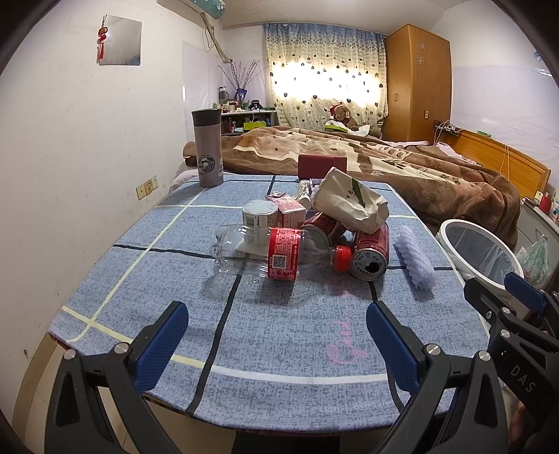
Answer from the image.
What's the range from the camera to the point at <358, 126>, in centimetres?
224.2
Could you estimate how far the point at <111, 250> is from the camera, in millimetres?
292
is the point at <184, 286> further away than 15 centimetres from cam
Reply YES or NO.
YES
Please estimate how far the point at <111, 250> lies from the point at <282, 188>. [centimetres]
38.3
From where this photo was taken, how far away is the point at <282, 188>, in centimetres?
49.0
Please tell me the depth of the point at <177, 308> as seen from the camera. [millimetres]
95
